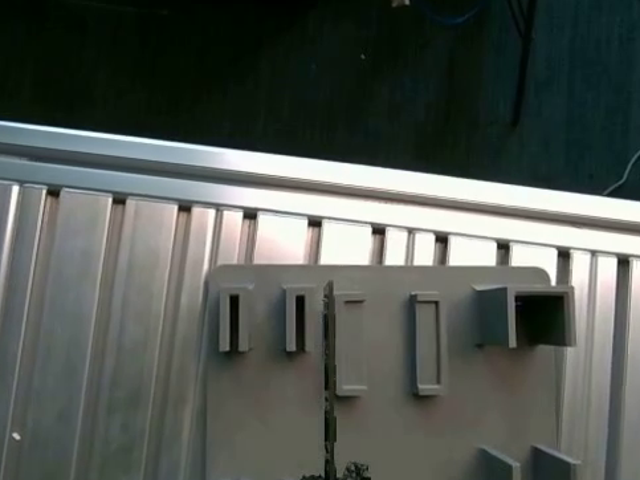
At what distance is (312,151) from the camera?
1160mm

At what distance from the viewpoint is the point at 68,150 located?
1.026 feet

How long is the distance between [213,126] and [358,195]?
0.884m

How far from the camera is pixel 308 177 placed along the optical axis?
325mm

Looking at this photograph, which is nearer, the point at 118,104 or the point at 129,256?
the point at 129,256

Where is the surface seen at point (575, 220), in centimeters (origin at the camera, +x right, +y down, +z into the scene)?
(16.4, -1.2, 34.5)

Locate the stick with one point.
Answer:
(331, 349)

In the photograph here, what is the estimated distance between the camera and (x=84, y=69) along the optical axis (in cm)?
114.3

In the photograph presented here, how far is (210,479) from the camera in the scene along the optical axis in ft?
0.941

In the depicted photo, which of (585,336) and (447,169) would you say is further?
(447,169)

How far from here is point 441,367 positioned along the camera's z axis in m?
0.298

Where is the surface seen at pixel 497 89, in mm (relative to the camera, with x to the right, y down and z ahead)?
(402, -340, 1233)

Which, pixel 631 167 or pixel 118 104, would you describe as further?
pixel 631 167

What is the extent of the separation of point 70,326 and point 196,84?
37.68 inches

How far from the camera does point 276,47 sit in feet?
3.914

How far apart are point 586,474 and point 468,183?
192 millimetres

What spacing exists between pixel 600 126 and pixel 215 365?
123.2 centimetres

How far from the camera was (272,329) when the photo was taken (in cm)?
30.3
